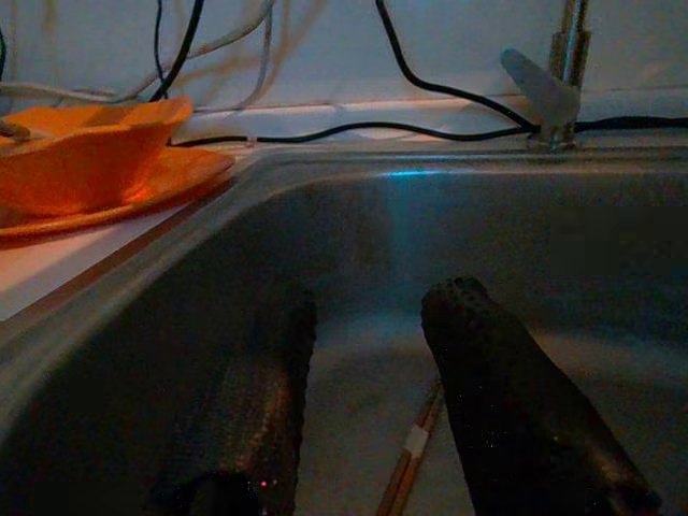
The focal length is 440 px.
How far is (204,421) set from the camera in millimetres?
60

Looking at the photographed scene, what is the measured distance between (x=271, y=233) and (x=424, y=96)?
0.204 meters

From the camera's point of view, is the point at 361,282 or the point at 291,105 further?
the point at 291,105

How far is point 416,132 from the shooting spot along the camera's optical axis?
16.27 inches

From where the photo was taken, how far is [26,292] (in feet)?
0.698

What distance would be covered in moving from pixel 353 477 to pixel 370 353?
0.363 feet

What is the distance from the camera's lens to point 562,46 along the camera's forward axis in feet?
1.045

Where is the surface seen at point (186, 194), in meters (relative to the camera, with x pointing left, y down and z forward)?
(0.117, -0.045, 0.321)

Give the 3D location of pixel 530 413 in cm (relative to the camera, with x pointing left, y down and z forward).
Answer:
(-2.6, 2.2, 6.1)

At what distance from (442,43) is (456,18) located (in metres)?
0.022

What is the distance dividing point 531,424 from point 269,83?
440 millimetres

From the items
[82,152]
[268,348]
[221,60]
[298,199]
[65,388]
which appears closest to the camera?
[268,348]

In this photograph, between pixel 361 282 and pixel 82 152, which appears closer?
pixel 82 152

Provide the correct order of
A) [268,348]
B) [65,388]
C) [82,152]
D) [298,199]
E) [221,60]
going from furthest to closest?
[221,60] → [298,199] → [82,152] → [65,388] → [268,348]

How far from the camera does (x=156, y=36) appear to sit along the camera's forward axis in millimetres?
436

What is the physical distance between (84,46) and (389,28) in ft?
1.092

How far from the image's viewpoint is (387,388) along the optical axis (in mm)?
353

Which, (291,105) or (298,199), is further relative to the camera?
(291,105)

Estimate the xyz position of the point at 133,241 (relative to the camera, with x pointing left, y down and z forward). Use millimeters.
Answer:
(127, -8, 262)

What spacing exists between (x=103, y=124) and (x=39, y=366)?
278 mm

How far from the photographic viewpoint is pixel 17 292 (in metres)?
0.213

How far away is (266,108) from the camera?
1.485 ft

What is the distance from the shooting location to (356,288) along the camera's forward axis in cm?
38.0
